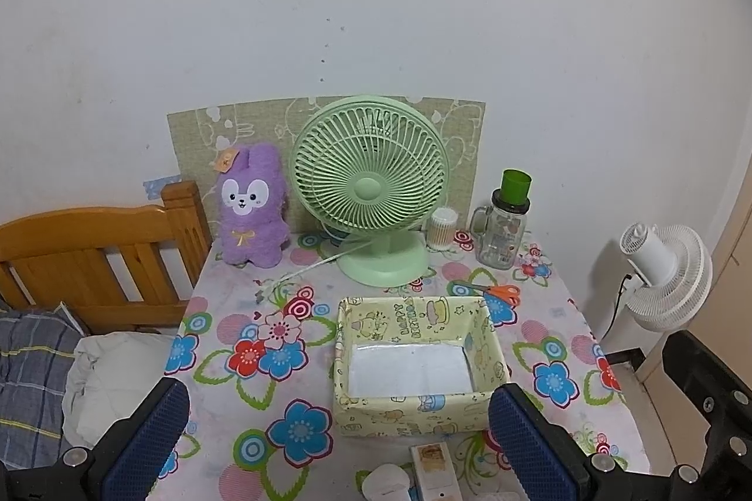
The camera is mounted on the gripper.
Input: Given the green desk fan located at (x=370, y=170) and the wooden bed headboard located at (x=54, y=252), return the one closer to the camera. Return JSON.
Output: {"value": "green desk fan"}
Input: Set the gripper width for the green desk fan located at (x=370, y=170): how wide is it (centimetres)? Return JSON.
Output: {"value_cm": 21.5}
Input: Can u tell how long the purple plush rabbit located at (x=252, y=231) is
Measure in centimetres. Return JSON.
Output: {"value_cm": 22.3}
